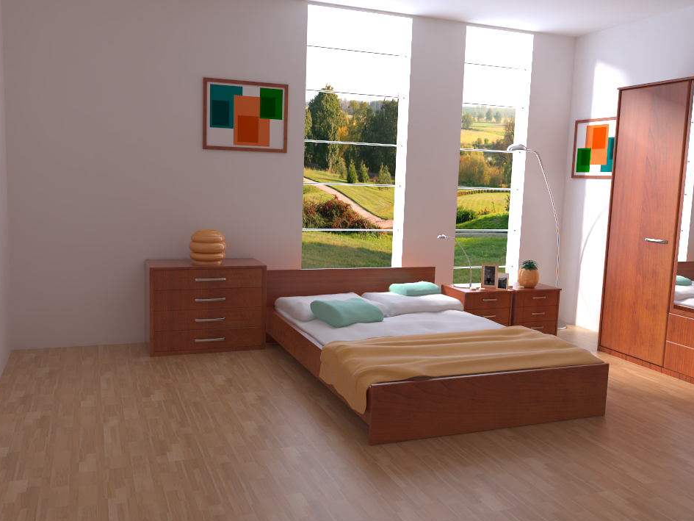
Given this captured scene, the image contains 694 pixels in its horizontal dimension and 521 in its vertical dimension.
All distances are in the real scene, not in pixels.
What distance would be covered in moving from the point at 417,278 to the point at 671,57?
2.56 metres

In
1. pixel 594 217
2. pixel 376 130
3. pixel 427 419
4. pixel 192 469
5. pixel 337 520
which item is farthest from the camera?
pixel 376 130

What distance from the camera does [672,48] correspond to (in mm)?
4939

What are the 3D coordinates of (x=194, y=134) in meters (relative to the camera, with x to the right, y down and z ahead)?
(-1.12, -0.92, 4.78)

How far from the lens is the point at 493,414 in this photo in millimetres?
3349

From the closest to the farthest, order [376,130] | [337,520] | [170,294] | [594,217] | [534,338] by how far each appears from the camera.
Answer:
[337,520], [534,338], [170,294], [594,217], [376,130]

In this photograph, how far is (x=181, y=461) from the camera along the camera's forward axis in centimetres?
286

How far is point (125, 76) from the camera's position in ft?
14.9

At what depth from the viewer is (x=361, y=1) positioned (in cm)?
494

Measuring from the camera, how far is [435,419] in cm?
322

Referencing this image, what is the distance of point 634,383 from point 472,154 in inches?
158

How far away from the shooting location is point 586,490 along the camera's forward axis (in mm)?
2732

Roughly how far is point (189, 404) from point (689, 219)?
3361mm

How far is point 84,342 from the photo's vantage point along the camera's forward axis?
15.4 ft

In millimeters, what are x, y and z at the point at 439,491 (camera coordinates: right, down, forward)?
(380, 946, 2677)

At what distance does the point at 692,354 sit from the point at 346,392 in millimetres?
2459

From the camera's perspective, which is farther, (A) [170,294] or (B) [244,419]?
(A) [170,294]

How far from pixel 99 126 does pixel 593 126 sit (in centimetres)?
406

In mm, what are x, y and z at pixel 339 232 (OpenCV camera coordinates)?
(-85, -323, 7528)

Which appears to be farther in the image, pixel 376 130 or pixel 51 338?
pixel 376 130

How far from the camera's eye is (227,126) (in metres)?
4.85

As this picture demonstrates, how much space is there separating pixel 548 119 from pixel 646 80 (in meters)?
0.93

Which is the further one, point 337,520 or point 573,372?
point 573,372
